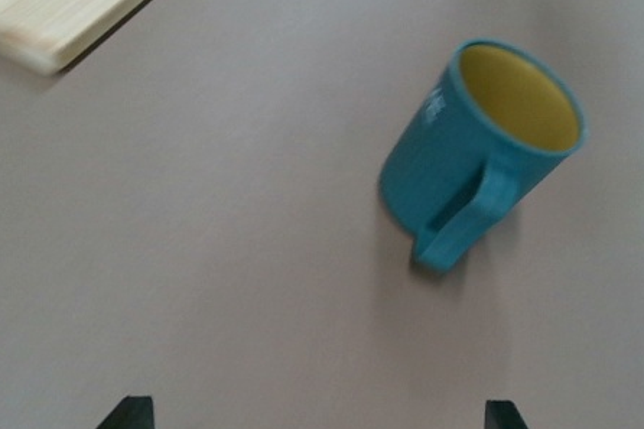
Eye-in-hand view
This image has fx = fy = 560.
[request] Longest visible extent of the cup?
(1) 9.7 inches (2) 4.7 inches
[reply] 2
[request] Camera-to-cup range?
(1) 7.3 inches (2) 11.0 inches (3) 16.6 inches
[reply] 2
